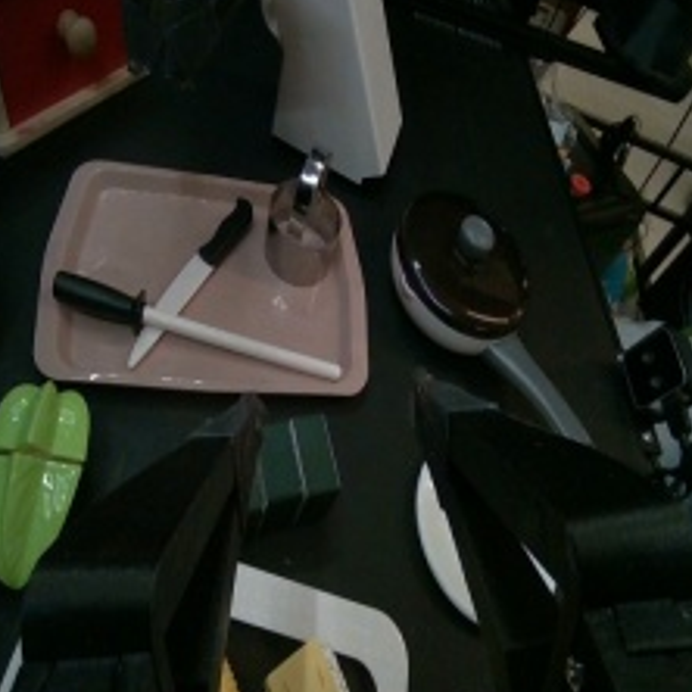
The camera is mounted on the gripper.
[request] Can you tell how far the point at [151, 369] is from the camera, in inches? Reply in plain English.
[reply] The point at [151, 369] is at a depth of 12.1 in.
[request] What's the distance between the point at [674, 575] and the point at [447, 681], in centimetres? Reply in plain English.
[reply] The straight-line distance between the point at [674, 575] and the point at [447, 681] is 24.1 cm.
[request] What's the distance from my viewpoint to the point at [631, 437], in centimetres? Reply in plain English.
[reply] In camera coordinates, the point at [631, 437] has a depth of 40.0 cm.
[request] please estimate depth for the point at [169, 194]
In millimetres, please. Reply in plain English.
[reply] The depth of the point at [169, 194] is 375 mm.
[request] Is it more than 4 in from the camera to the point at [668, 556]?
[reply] no
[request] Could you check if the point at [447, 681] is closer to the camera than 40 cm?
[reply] yes
